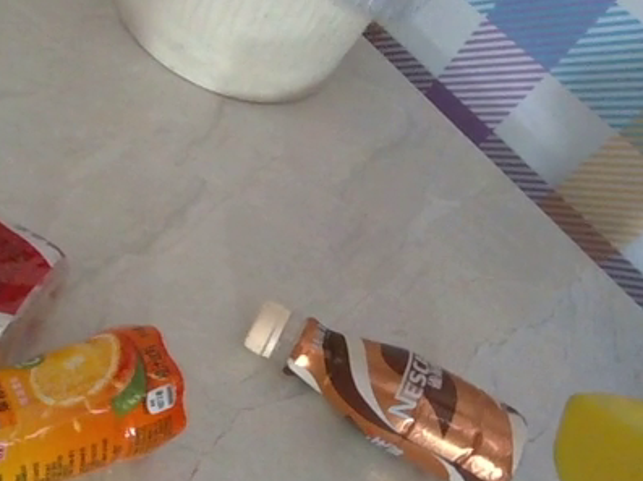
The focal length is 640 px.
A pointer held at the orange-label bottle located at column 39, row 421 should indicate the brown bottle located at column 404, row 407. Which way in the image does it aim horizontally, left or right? Right
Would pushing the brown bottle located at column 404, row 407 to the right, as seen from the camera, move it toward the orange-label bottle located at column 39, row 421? No
